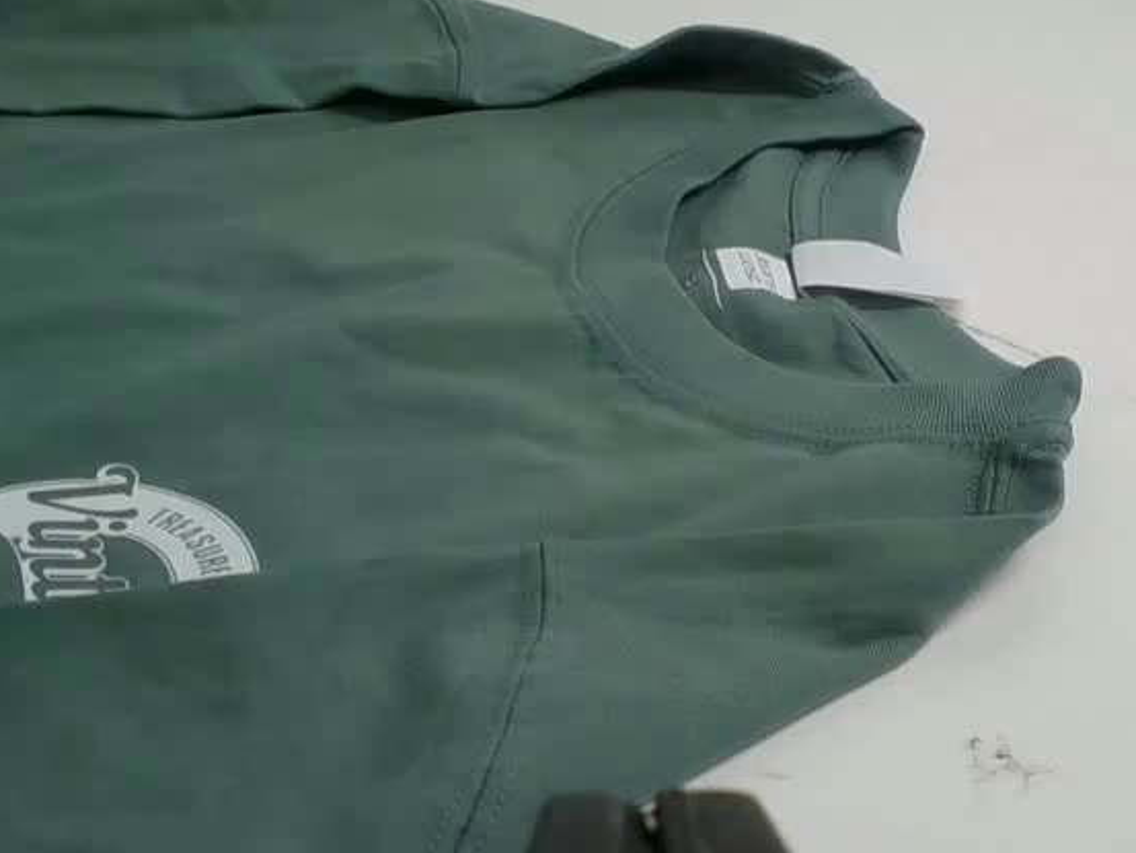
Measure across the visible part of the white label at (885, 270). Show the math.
Physical size ~ 4.1 cm
Endpoints: (791, 258), (944, 278)
Size in pixels = sqrt((944 - 791)**2 + (278 - 258)**2) = 154 px
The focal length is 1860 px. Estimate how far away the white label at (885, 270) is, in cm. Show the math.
Depth = focal length * physical size / size in pixels = 1860 * 4.1 / 154 = 49.5 cm
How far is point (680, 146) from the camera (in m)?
0.545
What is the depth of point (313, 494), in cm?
40.7
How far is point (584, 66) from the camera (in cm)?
59.1
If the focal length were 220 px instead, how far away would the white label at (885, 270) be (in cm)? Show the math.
Depth = focal length * physical size / size in pixels = 220 * 4.1 / 154 = 5.9 cm
